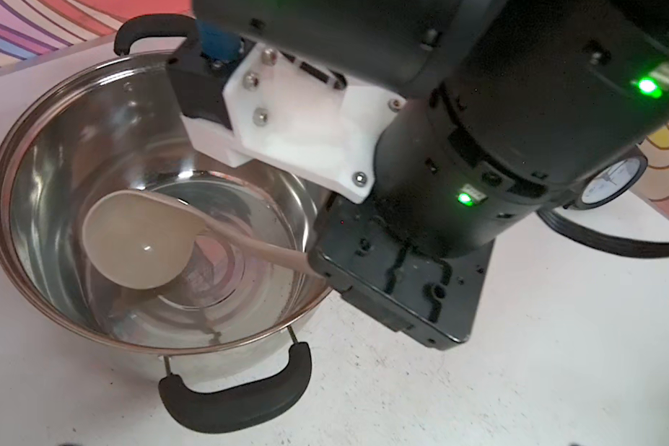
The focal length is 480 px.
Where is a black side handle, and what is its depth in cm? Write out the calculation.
Pixel: (241, 406)
Edges: (168, 413), (312, 367)
Size in the image = sqrt((312 - 168)^2 + (413 - 367)^2) = 151 px
Real size ≈ 7.9 cm
Depth = focal length * real size / size in the image = 480 * 7.9 / 151 = 25.1 cm
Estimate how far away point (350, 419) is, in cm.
38.5
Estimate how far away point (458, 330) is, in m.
0.177
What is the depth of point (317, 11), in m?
0.097
